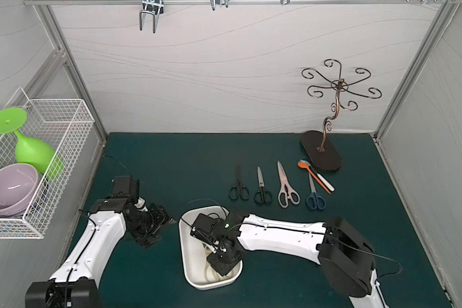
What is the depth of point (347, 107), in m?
0.863
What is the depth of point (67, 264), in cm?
46.7
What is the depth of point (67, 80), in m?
1.016
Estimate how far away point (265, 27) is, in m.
0.912
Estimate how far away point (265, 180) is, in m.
1.089
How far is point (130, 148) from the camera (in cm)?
125.1
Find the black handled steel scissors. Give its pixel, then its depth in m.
(263, 196), 1.038 m
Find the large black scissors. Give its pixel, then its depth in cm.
(240, 190), 106.0 cm
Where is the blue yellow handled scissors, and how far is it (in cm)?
(314, 200), 102.6 cm
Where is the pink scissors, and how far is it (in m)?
(288, 194), 1.043 m
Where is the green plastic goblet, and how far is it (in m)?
(28, 150), 0.650 m
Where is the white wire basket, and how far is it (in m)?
(13, 180), 0.626 m
